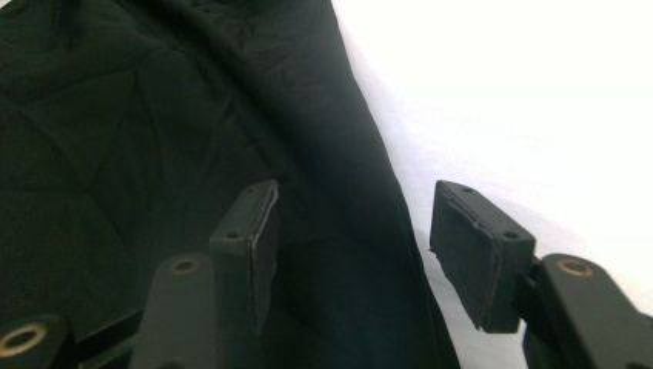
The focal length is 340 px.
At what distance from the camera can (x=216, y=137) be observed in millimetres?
162

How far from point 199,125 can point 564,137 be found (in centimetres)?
16.8

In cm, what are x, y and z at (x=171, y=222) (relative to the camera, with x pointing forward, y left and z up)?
(14.1, 6.5, -1.6)

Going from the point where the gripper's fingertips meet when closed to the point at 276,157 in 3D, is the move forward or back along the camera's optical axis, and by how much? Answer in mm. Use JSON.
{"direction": "forward", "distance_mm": 39}

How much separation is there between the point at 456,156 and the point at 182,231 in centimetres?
12.3

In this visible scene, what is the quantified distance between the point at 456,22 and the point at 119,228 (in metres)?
0.193

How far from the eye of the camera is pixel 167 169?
0.518 feet

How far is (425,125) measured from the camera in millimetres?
159

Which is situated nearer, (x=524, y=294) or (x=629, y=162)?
(x=524, y=294)

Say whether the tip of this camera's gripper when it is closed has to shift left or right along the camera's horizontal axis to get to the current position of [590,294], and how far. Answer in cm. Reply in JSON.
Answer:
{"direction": "right", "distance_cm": 3.7}

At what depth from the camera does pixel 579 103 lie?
5.91 inches

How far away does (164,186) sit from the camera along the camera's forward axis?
152 mm

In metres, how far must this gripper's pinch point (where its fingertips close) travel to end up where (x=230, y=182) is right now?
0.063

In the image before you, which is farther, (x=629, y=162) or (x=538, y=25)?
(x=538, y=25)

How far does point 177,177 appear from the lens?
0.154m

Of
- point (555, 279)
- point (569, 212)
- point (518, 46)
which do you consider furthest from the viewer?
point (518, 46)

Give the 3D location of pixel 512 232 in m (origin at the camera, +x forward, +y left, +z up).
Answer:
(0.070, -0.039, -0.010)

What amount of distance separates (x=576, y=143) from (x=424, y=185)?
6.7cm

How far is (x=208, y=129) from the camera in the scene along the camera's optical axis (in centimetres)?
16.4

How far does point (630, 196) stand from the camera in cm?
12.9

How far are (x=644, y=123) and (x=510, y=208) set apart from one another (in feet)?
0.219

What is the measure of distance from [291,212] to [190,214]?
0.145 ft

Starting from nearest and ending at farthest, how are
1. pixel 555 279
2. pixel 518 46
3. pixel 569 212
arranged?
pixel 555 279
pixel 569 212
pixel 518 46

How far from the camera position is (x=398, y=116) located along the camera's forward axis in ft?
0.537

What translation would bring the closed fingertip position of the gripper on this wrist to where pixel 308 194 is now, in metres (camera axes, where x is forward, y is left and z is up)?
(0.027, 0.016, 0.002)

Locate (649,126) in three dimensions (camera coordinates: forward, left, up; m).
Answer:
(0.138, -0.134, 0.024)
